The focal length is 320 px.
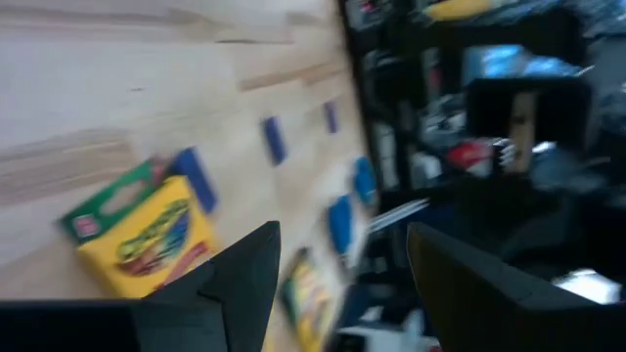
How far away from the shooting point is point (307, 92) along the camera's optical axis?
431 millimetres

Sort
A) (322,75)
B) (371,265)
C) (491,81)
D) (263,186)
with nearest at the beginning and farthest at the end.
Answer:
1. (491,81)
2. (263,186)
3. (322,75)
4. (371,265)

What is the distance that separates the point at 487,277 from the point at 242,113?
0.25 meters

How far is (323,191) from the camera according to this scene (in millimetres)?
464

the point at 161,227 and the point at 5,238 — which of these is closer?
the point at 5,238

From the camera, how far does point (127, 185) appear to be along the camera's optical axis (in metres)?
0.17

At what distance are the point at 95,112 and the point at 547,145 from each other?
0.792 feet

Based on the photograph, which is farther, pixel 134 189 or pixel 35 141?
pixel 134 189

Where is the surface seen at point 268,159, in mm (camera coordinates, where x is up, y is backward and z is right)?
(19, -317, -47)

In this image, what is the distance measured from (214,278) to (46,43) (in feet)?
0.49

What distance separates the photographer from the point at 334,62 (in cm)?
56.8

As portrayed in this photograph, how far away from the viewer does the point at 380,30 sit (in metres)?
0.65

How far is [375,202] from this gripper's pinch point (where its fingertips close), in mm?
650

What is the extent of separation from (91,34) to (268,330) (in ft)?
0.86

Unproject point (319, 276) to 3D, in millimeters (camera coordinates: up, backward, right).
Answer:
(-125, -409, 5)

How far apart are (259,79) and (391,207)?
0.53 metres

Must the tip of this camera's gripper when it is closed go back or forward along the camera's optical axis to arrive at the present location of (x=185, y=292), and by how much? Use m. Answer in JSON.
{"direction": "back", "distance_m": 0.049}

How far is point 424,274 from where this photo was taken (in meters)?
0.09

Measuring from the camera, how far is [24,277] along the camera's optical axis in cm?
12.7

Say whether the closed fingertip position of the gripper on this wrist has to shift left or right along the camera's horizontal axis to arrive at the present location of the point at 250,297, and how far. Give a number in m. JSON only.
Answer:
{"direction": "left", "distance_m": 0.026}

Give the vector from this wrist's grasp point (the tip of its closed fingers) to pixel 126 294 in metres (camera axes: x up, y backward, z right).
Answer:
(-0.040, -0.050, -0.106)

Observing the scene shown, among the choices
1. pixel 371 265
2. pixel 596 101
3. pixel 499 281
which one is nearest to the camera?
pixel 499 281

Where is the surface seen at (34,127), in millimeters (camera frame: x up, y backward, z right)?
(22, -134, -120)

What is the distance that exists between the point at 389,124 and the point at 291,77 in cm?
38.3

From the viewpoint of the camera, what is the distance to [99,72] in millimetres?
162

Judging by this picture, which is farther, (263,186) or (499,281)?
(263,186)

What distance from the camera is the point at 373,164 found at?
29.83 inches
